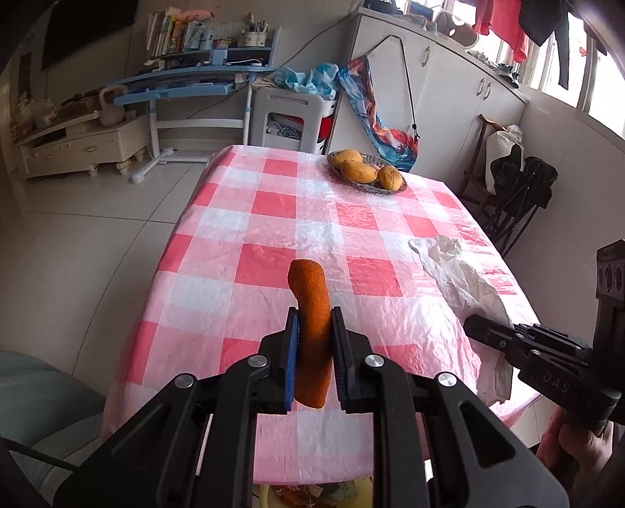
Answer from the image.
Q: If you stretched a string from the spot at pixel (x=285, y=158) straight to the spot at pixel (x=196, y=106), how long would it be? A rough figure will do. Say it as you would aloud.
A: one hundred nineteen centimetres
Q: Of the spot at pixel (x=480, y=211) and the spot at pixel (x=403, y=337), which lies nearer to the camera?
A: the spot at pixel (x=403, y=337)
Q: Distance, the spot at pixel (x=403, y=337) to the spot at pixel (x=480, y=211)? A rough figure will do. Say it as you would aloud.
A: one hundred twenty-nine centimetres
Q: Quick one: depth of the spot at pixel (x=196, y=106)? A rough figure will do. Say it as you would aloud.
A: one hundred twelve centimetres
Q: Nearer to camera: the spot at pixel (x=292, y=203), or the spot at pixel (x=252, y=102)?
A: the spot at pixel (x=292, y=203)
